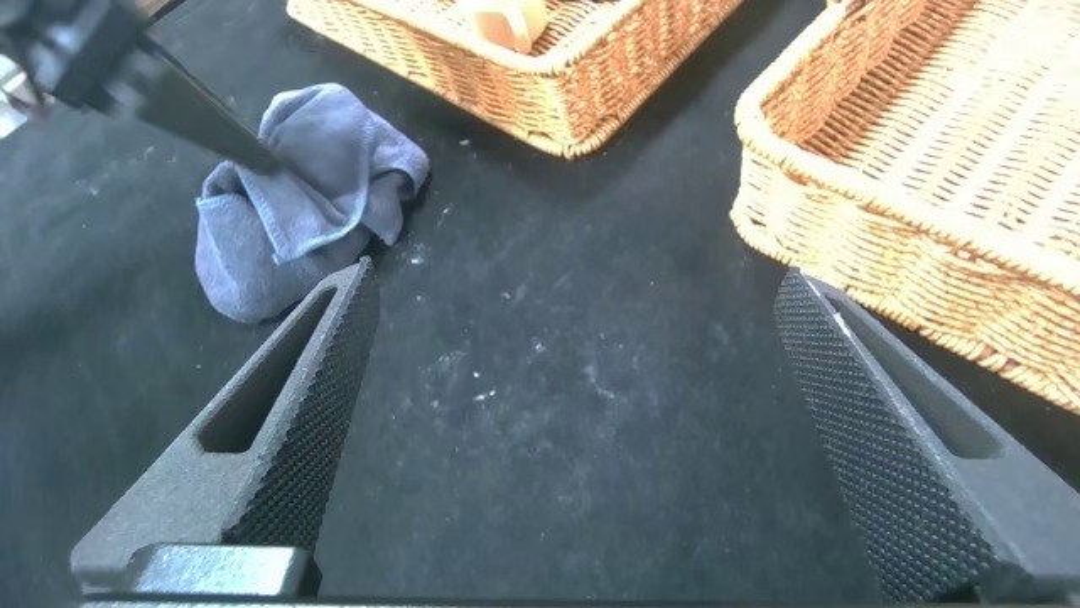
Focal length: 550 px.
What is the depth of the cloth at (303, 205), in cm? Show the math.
Real span: about 14.7 cm
Edges: (218, 307), (379, 116)
Span in pixels = sqrt((379 - 218)^2 + (307 - 116)^2) = 250 px
Depth = focal length * real span / span in pixels = 550 * 14.7 / 250 = 32.3 cm
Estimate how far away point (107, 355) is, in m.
0.360
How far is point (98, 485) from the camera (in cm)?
30.8
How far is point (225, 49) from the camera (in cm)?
52.7
